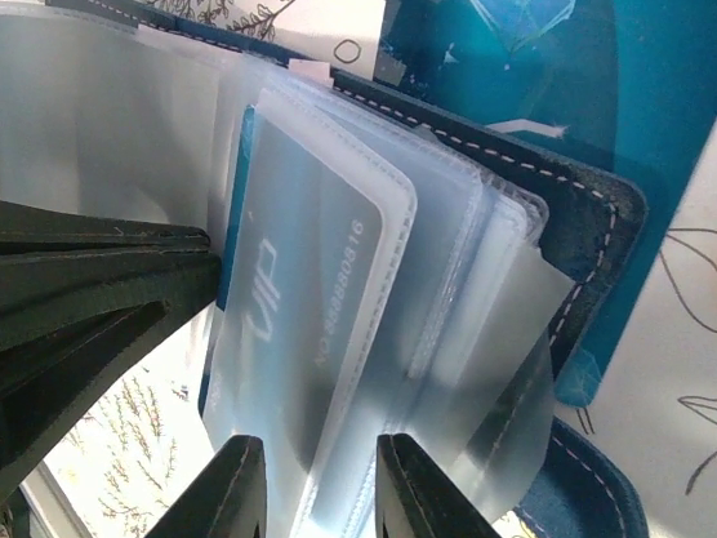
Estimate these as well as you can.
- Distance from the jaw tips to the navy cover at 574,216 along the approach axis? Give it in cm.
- 0.6 cm
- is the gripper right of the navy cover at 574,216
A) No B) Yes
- A
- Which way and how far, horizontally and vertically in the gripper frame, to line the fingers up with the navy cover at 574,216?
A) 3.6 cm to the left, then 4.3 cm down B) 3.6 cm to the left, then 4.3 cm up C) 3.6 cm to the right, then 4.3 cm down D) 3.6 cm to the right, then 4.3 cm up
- D
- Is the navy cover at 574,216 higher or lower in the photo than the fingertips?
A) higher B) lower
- A
